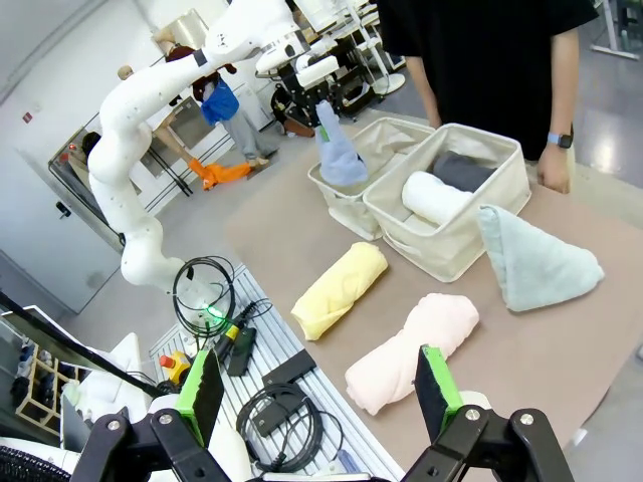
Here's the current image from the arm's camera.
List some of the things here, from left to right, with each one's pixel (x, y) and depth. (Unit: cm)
1. orange cloth: [211, 175], 387.9 cm
2. blue bag: [222, 104], 291.7 cm
3. yellow rolled towel: [337, 290], 70.6 cm
4. pink rolled towel: [385, 376], 53.2 cm
5. beige fabric storage basket: [385, 143], 97.0 cm
6. white rolled towel: [423, 193], 73.8 cm
7. beige fabric storage basket: [445, 252], 60.1 cm
8. dark gray rolled towel: [462, 173], 71.6 cm
9. smartwatch: [566, 142], 62.6 cm

